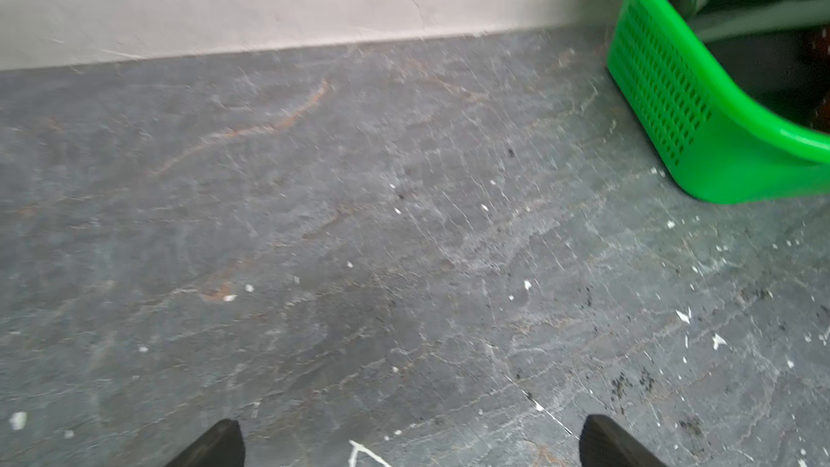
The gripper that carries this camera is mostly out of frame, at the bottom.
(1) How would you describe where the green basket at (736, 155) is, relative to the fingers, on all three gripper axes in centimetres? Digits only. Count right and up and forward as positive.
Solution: [23, 3, 18]
